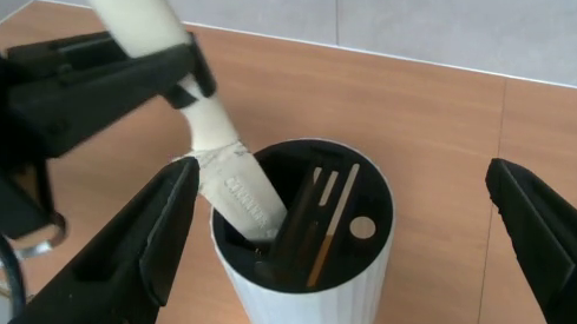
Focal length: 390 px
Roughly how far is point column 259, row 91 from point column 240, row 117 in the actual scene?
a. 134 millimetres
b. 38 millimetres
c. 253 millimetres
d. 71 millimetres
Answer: d
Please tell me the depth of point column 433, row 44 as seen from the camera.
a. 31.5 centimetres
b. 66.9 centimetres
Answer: b
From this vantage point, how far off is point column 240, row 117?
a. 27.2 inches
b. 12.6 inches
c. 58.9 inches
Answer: a
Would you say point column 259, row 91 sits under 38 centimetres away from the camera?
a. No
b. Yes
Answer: a
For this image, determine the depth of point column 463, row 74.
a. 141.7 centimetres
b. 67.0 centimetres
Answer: b
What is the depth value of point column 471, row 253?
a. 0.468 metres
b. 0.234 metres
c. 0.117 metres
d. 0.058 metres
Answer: a
